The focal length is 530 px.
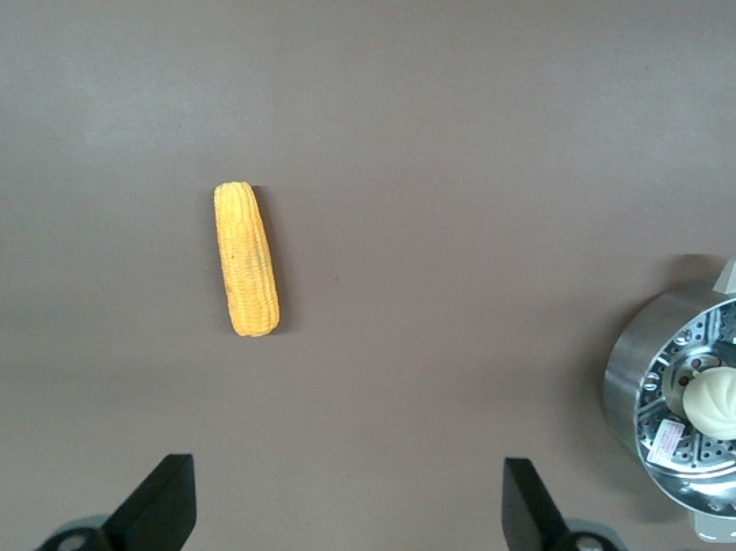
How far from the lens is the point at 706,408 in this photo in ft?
1.786

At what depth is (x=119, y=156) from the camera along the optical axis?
547 mm

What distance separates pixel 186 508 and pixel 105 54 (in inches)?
20.56

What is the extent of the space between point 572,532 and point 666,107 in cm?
54.3

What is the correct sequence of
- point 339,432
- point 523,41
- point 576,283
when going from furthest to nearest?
point 339,432 > point 576,283 > point 523,41

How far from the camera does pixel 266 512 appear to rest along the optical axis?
616 mm

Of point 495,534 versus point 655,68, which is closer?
point 655,68

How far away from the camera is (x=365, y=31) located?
521 mm

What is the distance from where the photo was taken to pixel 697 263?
0.554 metres

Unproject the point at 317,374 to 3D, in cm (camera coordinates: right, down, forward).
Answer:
(-5.5, 11.0, 58.5)

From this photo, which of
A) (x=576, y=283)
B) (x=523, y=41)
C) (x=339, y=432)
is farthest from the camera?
(x=339, y=432)

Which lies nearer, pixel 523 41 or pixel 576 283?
pixel 523 41

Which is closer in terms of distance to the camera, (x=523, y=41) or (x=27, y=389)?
(x=523, y=41)

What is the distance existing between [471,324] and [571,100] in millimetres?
255

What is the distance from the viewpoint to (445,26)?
51.8 centimetres

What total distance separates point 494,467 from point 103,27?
0.626 metres

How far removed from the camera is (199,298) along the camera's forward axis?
0.572 meters

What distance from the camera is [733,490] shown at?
0.563m

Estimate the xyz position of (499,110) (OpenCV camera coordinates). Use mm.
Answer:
(134, -169, 531)

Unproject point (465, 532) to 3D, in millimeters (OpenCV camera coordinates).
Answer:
(116, 308, 616)

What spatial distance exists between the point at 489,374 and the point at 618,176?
25.3cm

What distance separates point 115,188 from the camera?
553 millimetres

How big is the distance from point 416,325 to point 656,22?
394 mm
